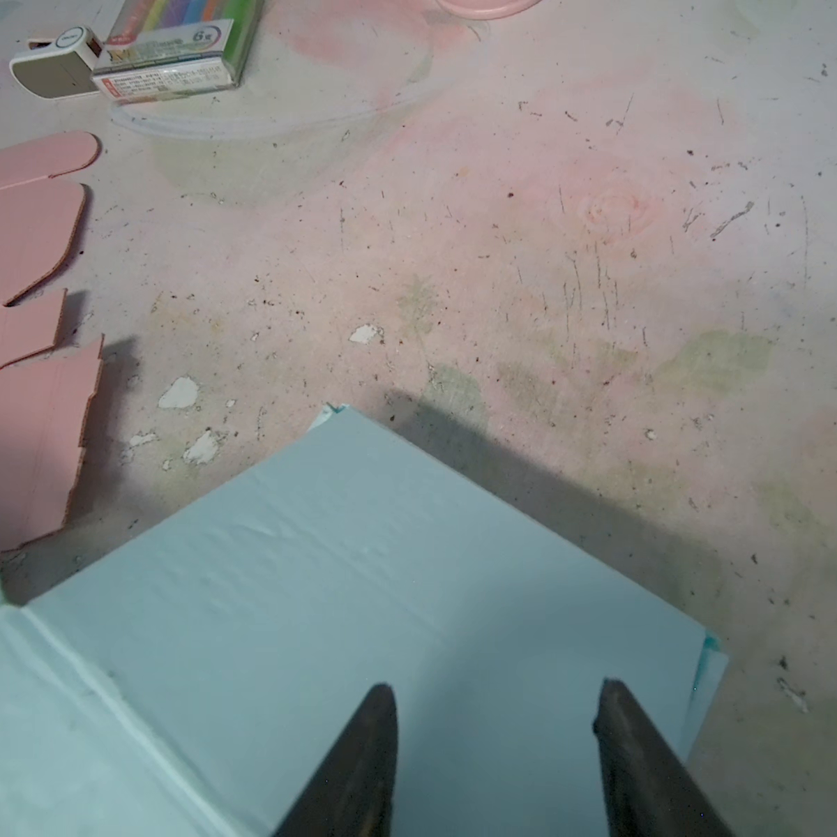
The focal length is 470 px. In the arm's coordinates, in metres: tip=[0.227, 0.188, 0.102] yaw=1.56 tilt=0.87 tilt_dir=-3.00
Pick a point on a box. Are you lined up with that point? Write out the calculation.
Box: at (178, 44)
Going straight down, the gripper lands at: (500, 697)
Gap right in the image ≈ -0.220 m
Gap up in the image ≈ 0.360 m
Image right, in the arm's axes = (cos(yaw), sin(yaw)) = (cos(1.56), sin(1.56)) = (0.011, 1.000)
Image up, in the arm's axes = (-sin(yaw), cos(yaw)) = (-1.000, 0.011)
Move = gap right × image right + gap up × image up = -0.220 × (0.011, 1.000) + 0.360 × (-1.000, 0.011) = (-0.362, -0.216) m
Target = tip + move = (0.227, 0.188) + (-0.362, -0.216) = (-0.135, -0.028) m
Length of the move = √((-0.362)² + (-0.216)²) = 0.422 m
Lined up (within 0.02 m)? 0.422 ≥ 0.02, so no
